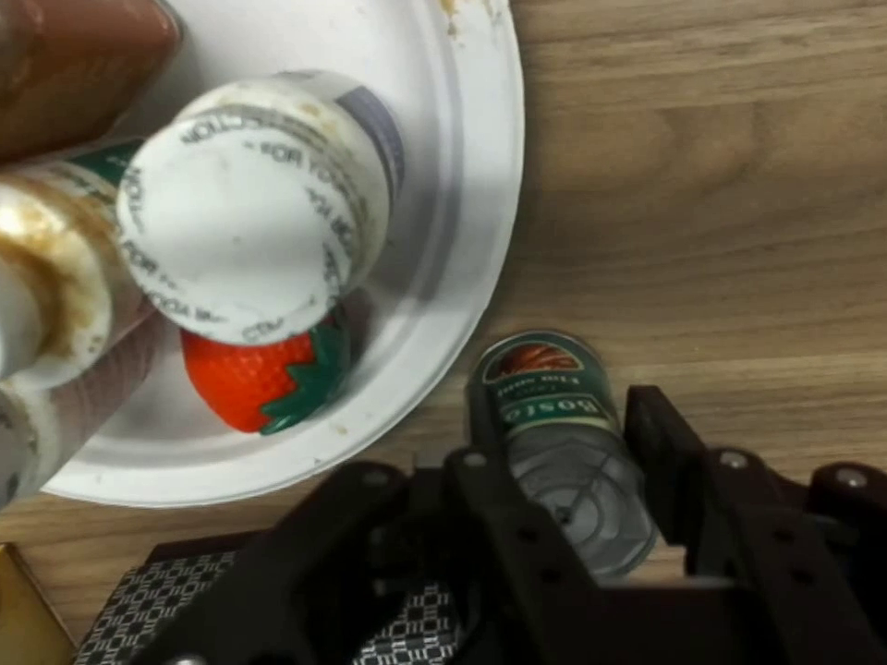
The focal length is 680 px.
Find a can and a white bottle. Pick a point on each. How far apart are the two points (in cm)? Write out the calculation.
Can: pixel (539, 386), depth ≈ 17.4 cm
White bottle: pixel (264, 183), depth ≈ 10.8 cm
Difference across the image ≈ 6.5 cm
Depth difference = 17.4 − 10.8 = 6.6 cm
Straight-line distance = √(difference across the image² + depth difference²) = √(6.5² + 6.6²) = 9.3 cm
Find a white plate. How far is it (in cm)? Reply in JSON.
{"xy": [428, 49], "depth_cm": 16.5}
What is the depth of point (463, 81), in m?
0.163
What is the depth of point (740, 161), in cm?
18.8
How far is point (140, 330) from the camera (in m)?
0.192
